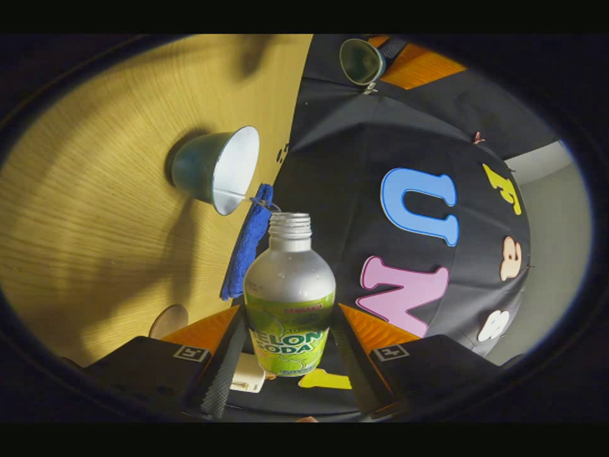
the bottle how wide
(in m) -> Somewhere near 0.059 m.
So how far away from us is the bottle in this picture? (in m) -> The depth is 0.110 m.
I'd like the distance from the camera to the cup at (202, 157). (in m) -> Approximately 0.110 m.
